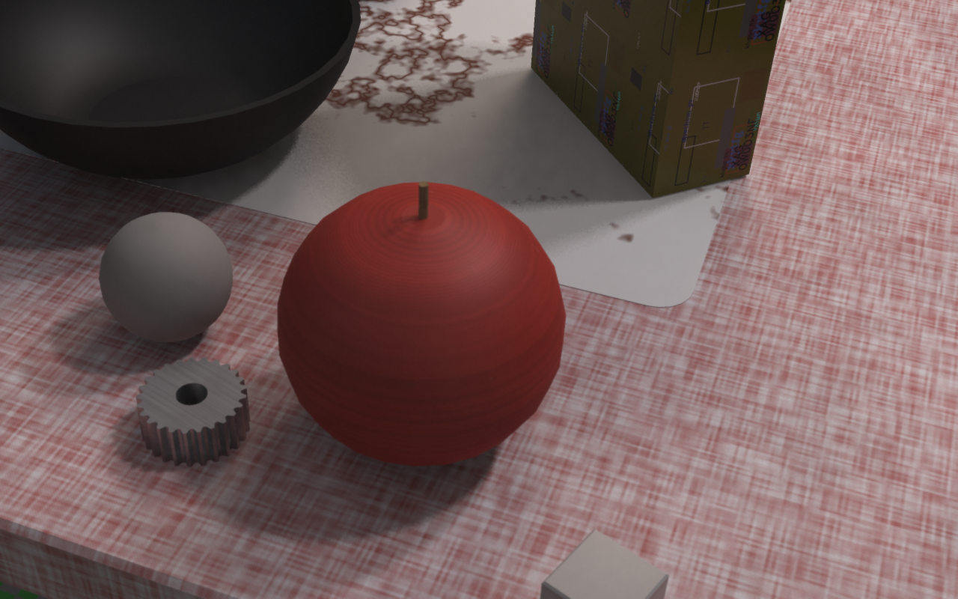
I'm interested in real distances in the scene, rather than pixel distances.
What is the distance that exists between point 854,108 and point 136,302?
0.998 ft

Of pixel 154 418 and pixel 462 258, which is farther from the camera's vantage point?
pixel 154 418

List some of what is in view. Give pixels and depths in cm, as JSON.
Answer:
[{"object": "gear", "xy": [193, 411], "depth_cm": 35.8}, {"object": "ball", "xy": [165, 277], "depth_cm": 37.3}]

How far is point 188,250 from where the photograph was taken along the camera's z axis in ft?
1.24

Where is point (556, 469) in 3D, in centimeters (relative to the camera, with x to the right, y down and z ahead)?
(2.2, 4.8, 36.5)

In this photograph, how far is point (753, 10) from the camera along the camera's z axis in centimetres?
43.2

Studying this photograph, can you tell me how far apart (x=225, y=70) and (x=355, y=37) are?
8.3 centimetres

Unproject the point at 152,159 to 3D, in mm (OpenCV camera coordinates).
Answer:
(-108, -46, 422)

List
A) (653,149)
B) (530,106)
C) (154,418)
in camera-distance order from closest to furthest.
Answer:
(154,418)
(653,149)
(530,106)

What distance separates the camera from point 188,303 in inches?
14.86

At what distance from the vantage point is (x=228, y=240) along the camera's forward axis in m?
0.44

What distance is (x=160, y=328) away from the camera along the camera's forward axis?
1.247 feet

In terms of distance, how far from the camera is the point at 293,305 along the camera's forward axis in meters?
0.33

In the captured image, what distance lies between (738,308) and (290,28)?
214mm

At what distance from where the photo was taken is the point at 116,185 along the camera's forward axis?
1.517 feet

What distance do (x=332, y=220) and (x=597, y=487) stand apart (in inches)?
4.15

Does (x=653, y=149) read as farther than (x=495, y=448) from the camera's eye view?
Yes

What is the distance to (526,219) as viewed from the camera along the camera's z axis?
1.495 ft
